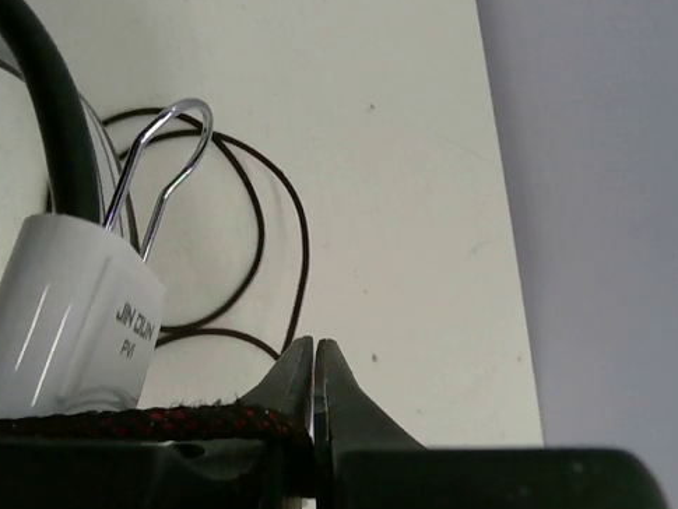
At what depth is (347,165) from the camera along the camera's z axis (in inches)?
17.33

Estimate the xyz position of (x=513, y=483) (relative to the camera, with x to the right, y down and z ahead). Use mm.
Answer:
(11, 14, 33)

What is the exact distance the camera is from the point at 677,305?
1.533 ft

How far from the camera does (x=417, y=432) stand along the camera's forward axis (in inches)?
18.40

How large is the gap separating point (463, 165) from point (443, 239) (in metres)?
0.078

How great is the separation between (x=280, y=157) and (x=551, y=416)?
41.1 cm

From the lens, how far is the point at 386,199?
463mm

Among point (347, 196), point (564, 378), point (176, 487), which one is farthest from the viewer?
point (564, 378)

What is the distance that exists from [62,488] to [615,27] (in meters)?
0.540

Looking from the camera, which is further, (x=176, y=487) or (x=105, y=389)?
(x=105, y=389)

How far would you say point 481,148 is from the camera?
1.786ft

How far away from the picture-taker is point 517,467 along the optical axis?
0.033 m

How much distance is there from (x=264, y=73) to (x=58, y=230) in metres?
0.334

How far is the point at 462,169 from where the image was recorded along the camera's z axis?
52.5 cm

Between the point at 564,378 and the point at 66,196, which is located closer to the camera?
the point at 66,196

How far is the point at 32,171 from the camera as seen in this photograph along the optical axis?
303 millimetres

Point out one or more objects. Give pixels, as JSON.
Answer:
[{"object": "red-and-black braided cord", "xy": [99, 424]}]

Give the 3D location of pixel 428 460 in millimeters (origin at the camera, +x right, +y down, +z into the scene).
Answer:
(6, 13, 34)
